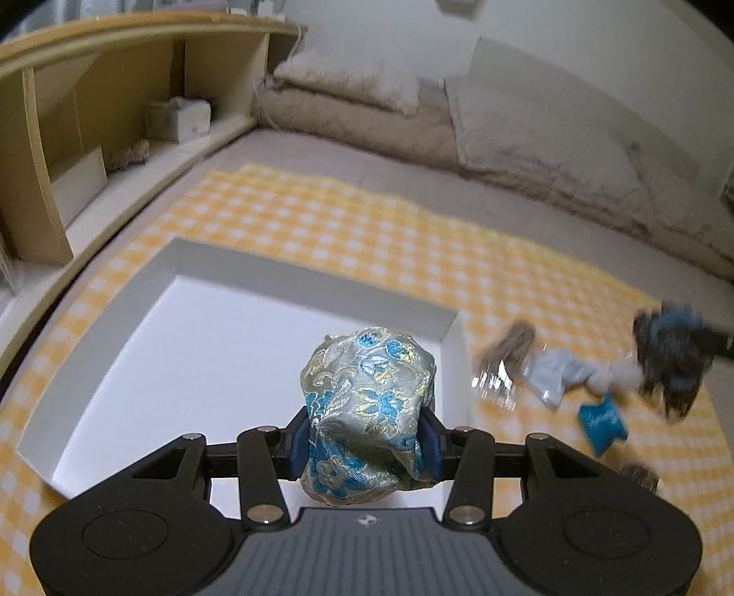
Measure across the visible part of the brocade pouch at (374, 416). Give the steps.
Real size ~ 4.1 cm
Edges: (309, 416), (419, 416)
Size in the image = 419 - 309 = 110 px
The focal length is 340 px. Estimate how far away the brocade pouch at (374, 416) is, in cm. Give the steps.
Depth = focal length * real size / size in the image = 340 * 4.1 / 110 = 12.7 cm
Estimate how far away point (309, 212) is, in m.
0.490
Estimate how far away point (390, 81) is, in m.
0.692
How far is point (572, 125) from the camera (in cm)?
79.0
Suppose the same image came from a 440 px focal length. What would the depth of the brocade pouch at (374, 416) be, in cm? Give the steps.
Depth = focal length * real size / size in the image = 440 * 4.1 / 110 = 16.4 cm
